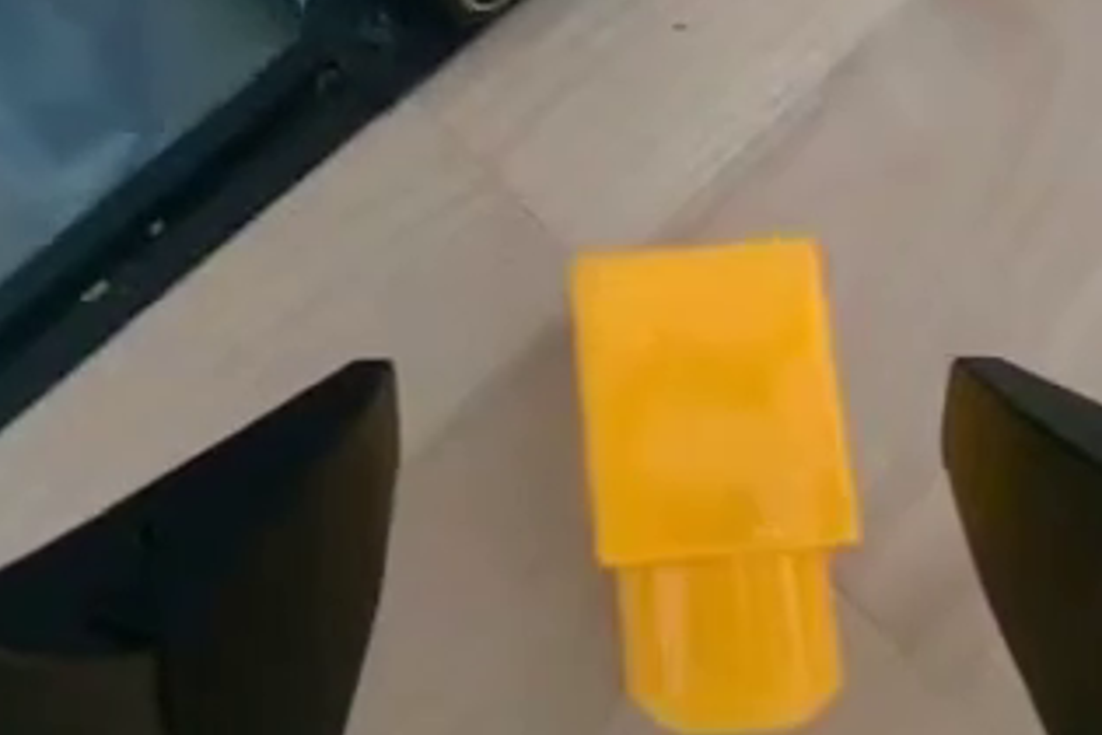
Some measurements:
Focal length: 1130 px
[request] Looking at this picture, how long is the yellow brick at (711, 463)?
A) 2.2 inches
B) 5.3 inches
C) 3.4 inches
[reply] A)
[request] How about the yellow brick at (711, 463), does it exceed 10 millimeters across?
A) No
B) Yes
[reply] B)
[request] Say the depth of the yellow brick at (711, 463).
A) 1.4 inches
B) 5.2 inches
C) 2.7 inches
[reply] B)
